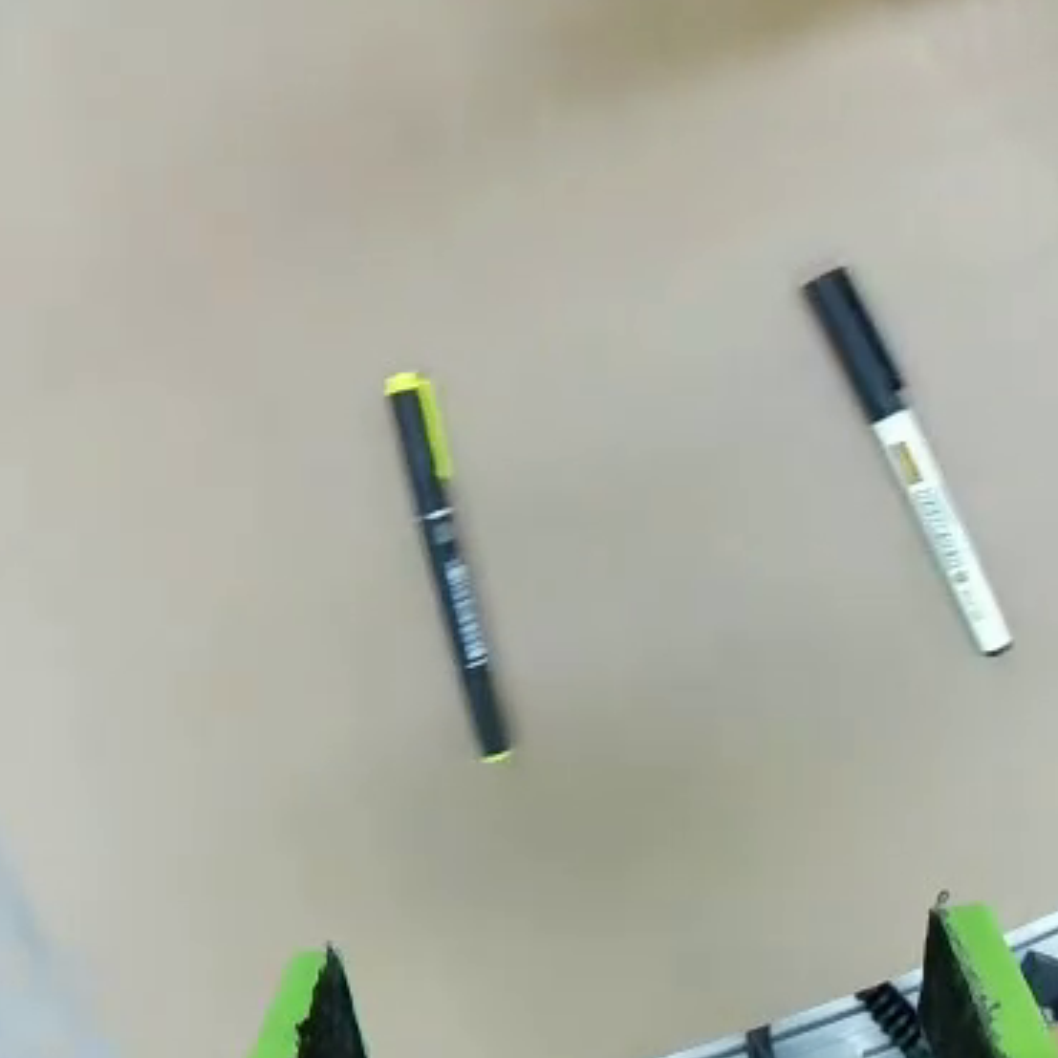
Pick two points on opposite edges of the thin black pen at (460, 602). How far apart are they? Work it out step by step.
Physical size ≈ 13.3 cm
Edge pixels: (405, 375), (498, 759)
Size in pixels = sqrt((498 - 405)^2 + (759 - 375)^2) = 395 px
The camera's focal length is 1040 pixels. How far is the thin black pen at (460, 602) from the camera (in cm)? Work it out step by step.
Depth = focal length * physical size / size in pixels = 1040 * 13.3 / 395 = 35.0 cm
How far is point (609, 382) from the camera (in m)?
0.333
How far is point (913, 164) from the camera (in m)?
0.309
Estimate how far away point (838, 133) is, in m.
0.310
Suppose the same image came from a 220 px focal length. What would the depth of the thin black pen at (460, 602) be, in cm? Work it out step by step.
Depth = focal length * physical size / size in pixels = 220 * 13.3 / 395 = 7.4 cm
